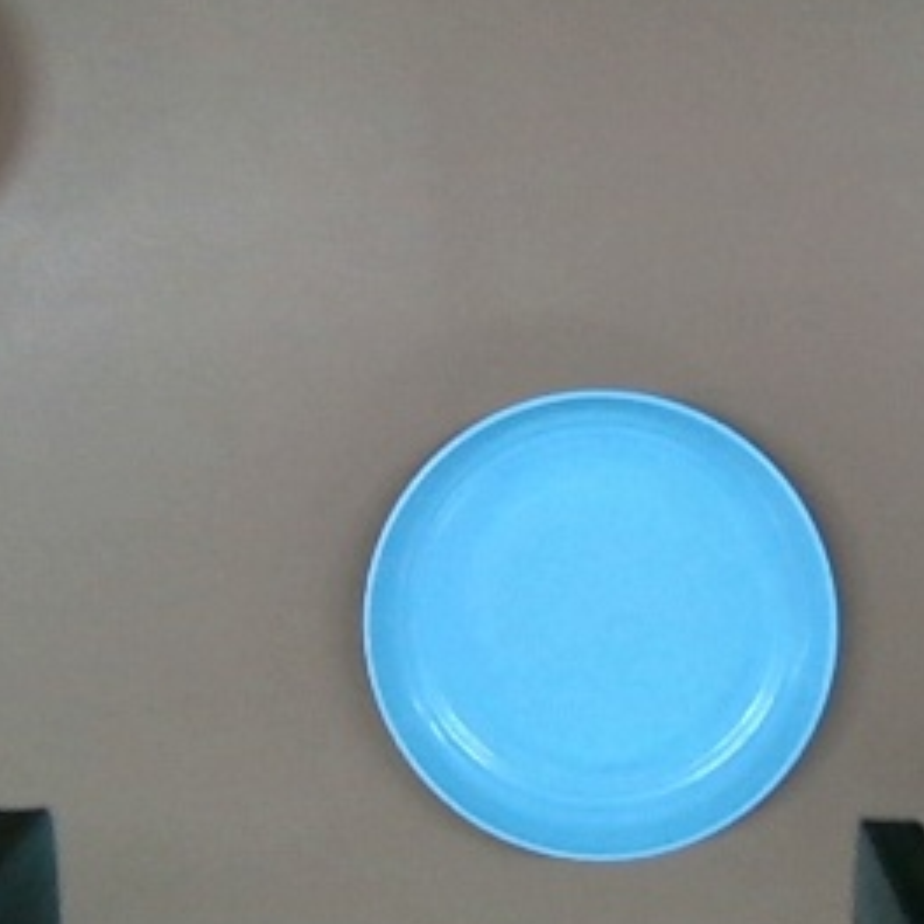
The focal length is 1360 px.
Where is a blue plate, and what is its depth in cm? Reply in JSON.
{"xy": [607, 628], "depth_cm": 58.5}
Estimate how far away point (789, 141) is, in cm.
58.7
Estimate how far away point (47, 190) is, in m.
0.604
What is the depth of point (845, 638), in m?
0.586
